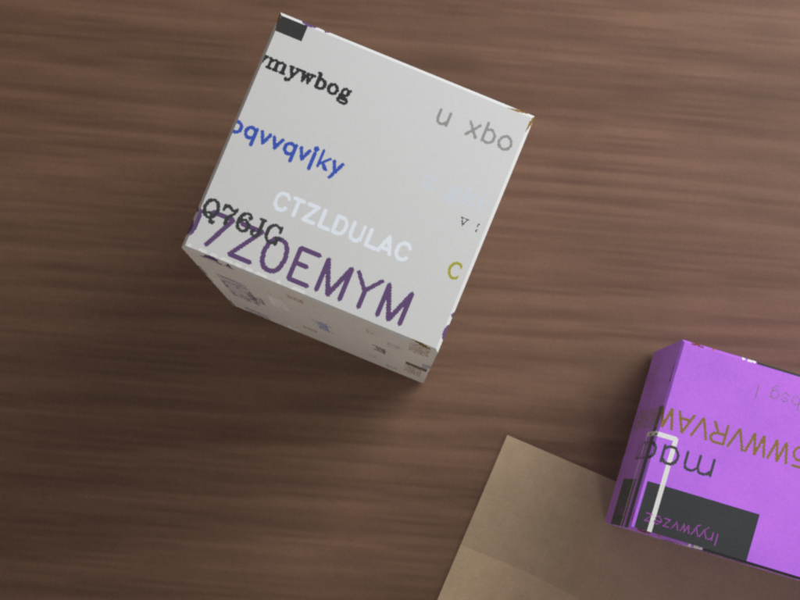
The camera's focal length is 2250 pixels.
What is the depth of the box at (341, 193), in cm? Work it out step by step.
Actual span: about 7.3 cm
Opposite edges: (224, 145), (479, 250)
Apparent span = sqrt((479 - 224)^2 + (250 - 145)^2) = 276 px
Distance = focal length * actual span / apparent span = 2250 * 7.3 / 276 = 59.5 cm
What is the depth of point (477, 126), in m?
0.593
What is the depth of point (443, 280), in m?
0.590
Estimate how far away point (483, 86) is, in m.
0.806
